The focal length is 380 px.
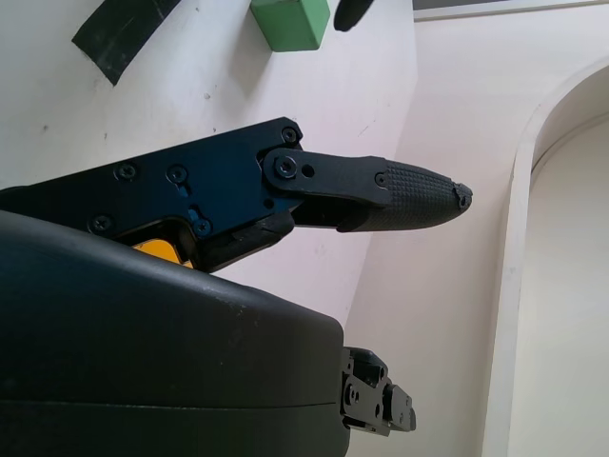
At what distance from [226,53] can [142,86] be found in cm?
8.2

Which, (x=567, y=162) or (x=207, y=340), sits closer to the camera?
(x=207, y=340)

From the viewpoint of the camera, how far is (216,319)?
6.5 cm

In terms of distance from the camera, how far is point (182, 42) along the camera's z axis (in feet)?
0.769

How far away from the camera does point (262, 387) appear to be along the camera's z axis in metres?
0.071

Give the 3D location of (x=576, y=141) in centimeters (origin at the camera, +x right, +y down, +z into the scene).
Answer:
(54.4, -18.2, 76.3)

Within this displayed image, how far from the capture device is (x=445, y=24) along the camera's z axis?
1054 millimetres

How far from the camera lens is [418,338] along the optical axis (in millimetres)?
649

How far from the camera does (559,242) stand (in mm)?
675

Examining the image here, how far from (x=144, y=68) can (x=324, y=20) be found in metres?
0.165

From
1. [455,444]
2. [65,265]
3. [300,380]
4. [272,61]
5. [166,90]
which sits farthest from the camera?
[455,444]

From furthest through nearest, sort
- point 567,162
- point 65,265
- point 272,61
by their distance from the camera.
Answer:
point 567,162 > point 272,61 > point 65,265

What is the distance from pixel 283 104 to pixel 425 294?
0.476 metres

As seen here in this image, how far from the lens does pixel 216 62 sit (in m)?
0.263

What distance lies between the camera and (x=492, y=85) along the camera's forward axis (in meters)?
0.889

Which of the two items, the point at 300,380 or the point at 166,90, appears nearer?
the point at 300,380

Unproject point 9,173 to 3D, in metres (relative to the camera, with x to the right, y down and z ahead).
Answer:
(-0.132, -0.024, 0.162)

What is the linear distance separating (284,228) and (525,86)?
0.969 meters

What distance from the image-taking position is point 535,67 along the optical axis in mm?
871

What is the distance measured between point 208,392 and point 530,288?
0.718 m

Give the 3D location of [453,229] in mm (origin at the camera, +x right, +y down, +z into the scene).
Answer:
(276, 1, 731)

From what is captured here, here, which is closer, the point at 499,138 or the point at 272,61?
the point at 272,61

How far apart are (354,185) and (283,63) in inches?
10.95
